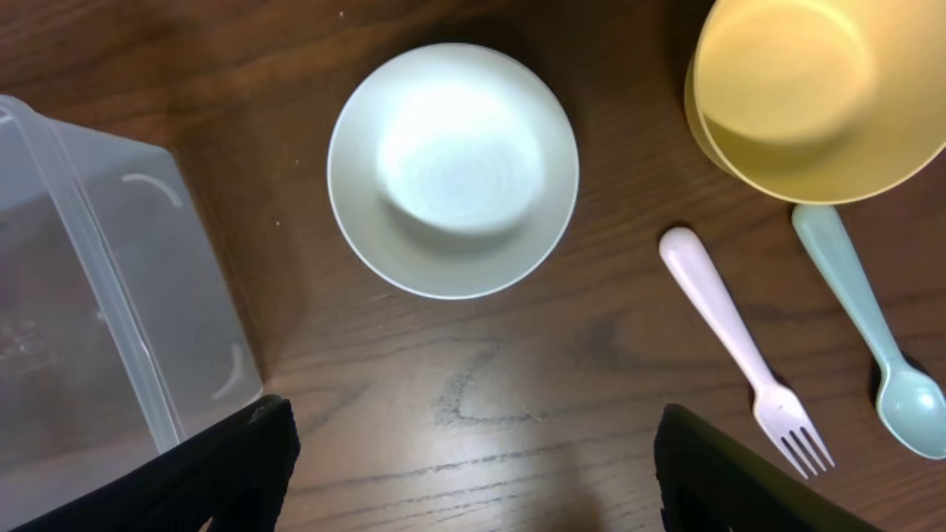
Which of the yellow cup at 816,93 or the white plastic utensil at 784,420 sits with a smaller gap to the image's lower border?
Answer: the white plastic utensil
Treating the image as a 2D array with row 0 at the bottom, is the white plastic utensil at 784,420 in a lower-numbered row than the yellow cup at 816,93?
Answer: yes
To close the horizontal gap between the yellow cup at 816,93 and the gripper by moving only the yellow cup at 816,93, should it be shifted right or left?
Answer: left
